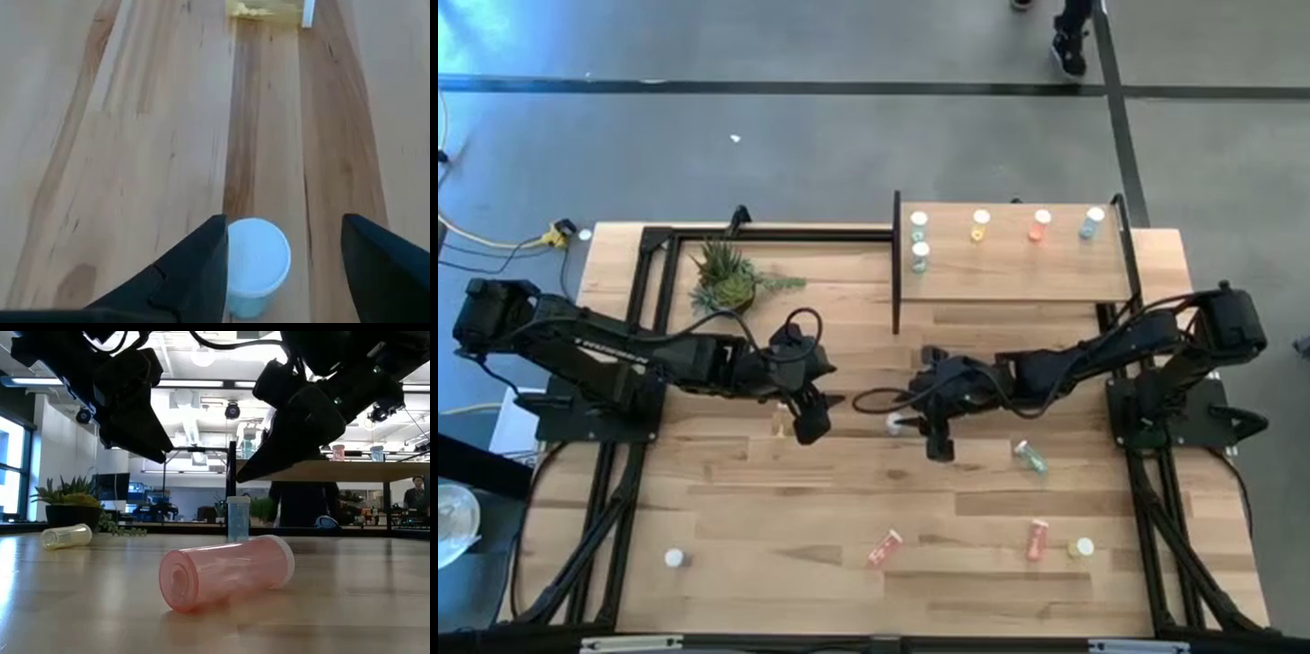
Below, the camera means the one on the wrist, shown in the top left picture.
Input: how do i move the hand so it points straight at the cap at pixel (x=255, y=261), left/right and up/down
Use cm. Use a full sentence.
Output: Aligning the claw with the cap at pixel (x=255, y=261) in the gripper's frame takes 1 centimeter left and 2 centimeters down.
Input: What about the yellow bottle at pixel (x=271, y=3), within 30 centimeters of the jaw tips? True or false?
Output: true
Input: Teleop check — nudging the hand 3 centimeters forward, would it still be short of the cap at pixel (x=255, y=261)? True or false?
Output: false
